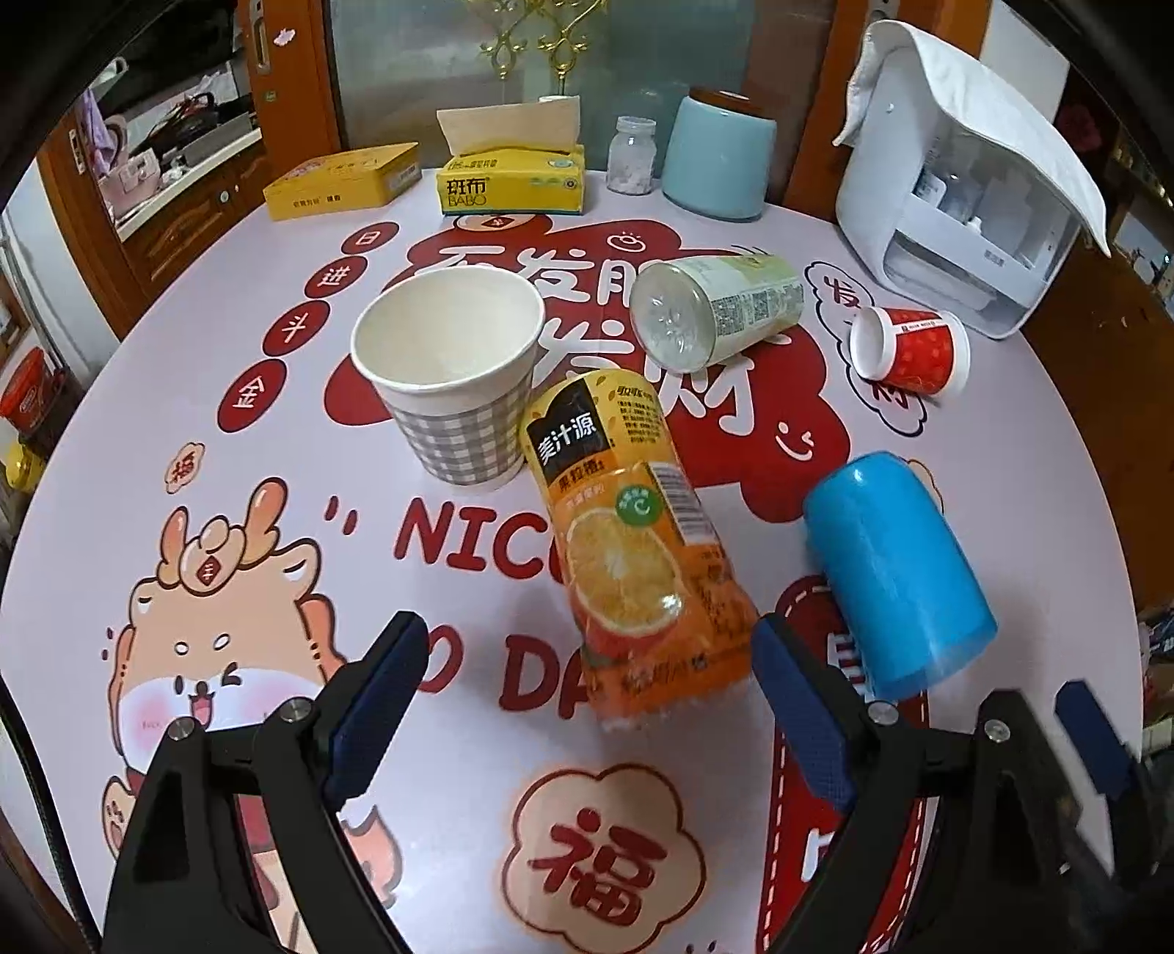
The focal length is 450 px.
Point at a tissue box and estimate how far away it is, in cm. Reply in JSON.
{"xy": [360, 177], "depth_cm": 34.2}
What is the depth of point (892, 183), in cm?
26.8
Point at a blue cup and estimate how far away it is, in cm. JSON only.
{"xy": [902, 584], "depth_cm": 14.4}
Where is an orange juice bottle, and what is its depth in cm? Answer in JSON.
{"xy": [658, 604], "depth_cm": 12.9}
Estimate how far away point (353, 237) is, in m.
0.340
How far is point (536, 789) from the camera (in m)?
0.148
